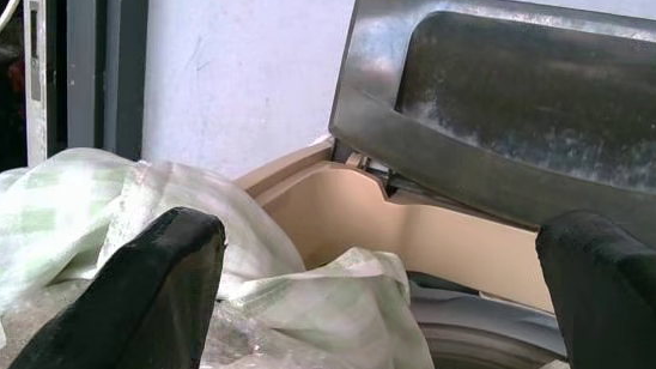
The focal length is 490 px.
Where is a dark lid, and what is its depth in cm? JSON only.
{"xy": [528, 112], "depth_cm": 40.0}
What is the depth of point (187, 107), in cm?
70.5
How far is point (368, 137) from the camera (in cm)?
43.3
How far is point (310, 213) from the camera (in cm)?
41.5
